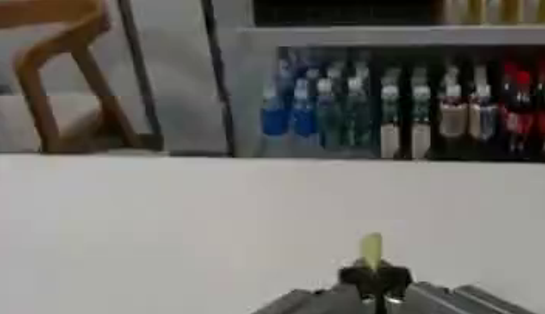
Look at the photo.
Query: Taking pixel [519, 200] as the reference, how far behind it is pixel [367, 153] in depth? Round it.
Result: Taking pixel [519, 200] as the reference, pixel [367, 153] is farther away by 0.89m.
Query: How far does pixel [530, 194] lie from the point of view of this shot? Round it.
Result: Seen from the camera, pixel [530, 194] lies at a depth of 0.37m.
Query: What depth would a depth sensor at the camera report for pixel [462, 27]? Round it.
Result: In this image, the depth of pixel [462, 27] is roughly 1.03m.
